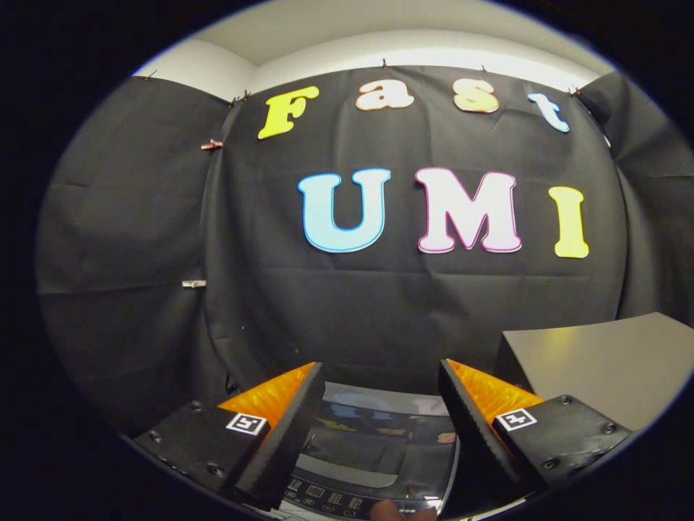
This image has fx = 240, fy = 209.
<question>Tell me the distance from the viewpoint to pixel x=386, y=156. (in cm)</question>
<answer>It's 76.6 centimetres away.</answer>
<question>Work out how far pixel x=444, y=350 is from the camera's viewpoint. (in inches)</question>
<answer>Close to 27.6 inches.</answer>
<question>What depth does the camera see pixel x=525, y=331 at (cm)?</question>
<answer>It's 26.9 centimetres away.</answer>
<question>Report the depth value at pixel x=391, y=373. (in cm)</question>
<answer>The depth is 75.1 centimetres.</answer>
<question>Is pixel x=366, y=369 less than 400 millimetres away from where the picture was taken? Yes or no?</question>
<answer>No.</answer>
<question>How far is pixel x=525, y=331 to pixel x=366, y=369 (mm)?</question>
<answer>They're about 641 millimetres apart.</answer>
